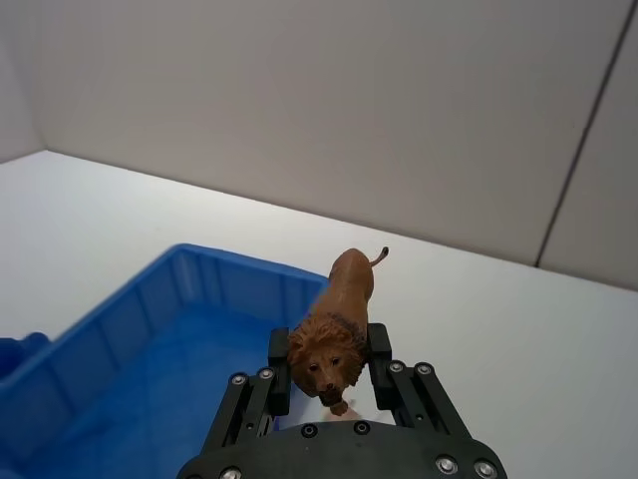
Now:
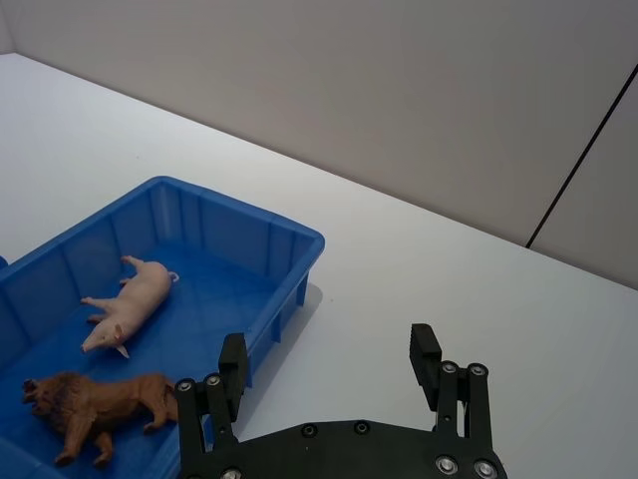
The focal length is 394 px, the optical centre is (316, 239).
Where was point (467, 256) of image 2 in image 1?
[474, 282]
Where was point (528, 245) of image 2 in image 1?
[537, 264]
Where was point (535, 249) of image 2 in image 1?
[542, 267]
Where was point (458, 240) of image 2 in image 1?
[464, 268]
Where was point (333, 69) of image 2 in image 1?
[324, 126]
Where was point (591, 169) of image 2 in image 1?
[578, 185]
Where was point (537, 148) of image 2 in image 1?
[523, 172]
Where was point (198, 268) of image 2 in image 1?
[221, 325]
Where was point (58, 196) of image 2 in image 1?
[88, 273]
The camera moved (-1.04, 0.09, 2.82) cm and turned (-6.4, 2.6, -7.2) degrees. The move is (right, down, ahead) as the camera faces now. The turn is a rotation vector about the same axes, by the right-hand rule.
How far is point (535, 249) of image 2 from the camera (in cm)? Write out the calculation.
Same point in image 1: (542, 267)
Lens distortion: small
With the camera's turn undone = (542, 267) rotated by (6.4, -2.6, 7.2) degrees = (515, 249)
Parallax in x = 515 - 535 = -20 px
Pixels from centre = 515 - 316 = 199 px
Depth = (focal length * move right - pixels from centre * move ahead) / parallax = (394 * (-1.04) - 199 * 2.82) / (-20) = (-409.76 - 561.18) / (-20) = -970.94 / (-20) = 48.5 cm
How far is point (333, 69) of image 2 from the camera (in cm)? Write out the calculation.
Same point in image 1: (324, 126)
Lens distortion: small
With the camera's turn undone = (324, 126) rotated by (6.4, -2.6, 7.2) degrees = (324, 78)
Parallax in x = 324 - 333 = -9 px, too small to triangulate
Estimated depth ≈ 49.0 cm
